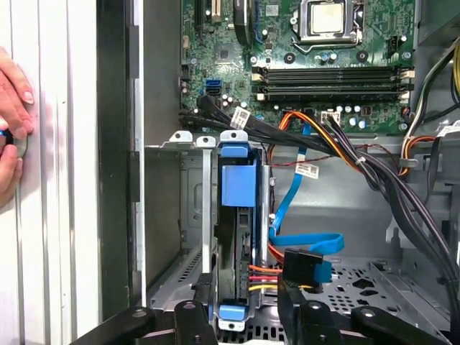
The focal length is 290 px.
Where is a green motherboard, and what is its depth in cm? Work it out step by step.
Position in the image: (214, 55)
Endpoints: (182, 67), (411, 67)
Size in pixels = 411 - 182 = 229 px
Physical size ~ 24.1 cm
Distance from the camera = focal length * physical size / size in pixels = 290 * 24.1 / 229 = 30.5 cm
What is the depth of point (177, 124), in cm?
30.4
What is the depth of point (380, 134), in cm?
31.0
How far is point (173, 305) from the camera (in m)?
0.202
